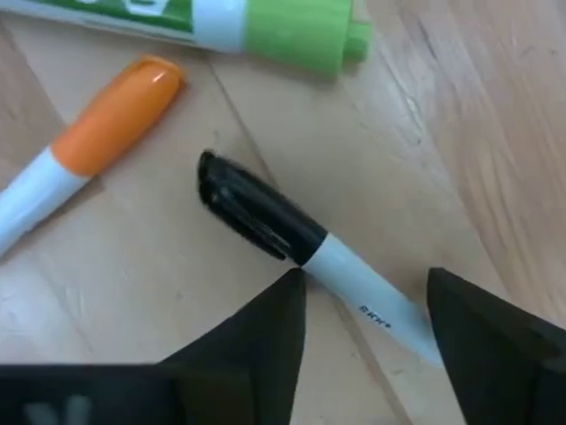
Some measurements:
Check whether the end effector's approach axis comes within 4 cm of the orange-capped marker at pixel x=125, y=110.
no
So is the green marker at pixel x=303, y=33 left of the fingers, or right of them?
left
